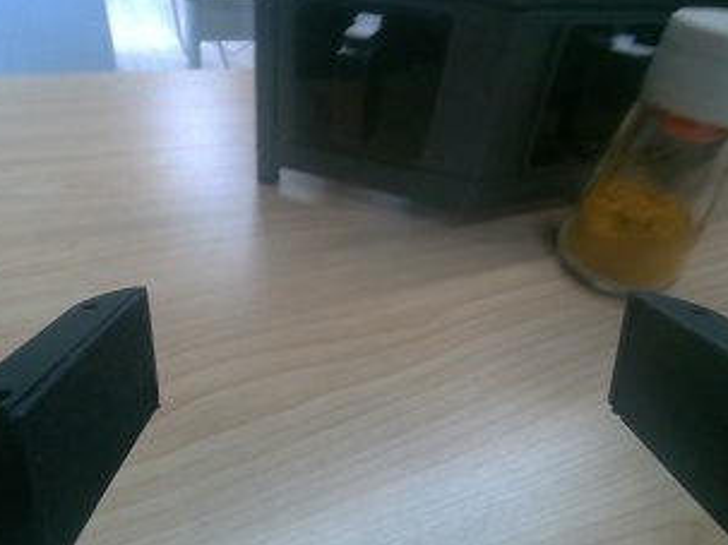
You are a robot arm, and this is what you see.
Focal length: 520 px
camera-to-orange jar seen at (x=673, y=159) distance (mm) ... 252
true distance the orange jar seen at (x=673, y=159) to point (x=364, y=534) (mm) ... 218
point (x=481, y=229) camera depth (mm) ... 338
distance from camera to the rack seen at (x=431, y=99) (mm) ... 276
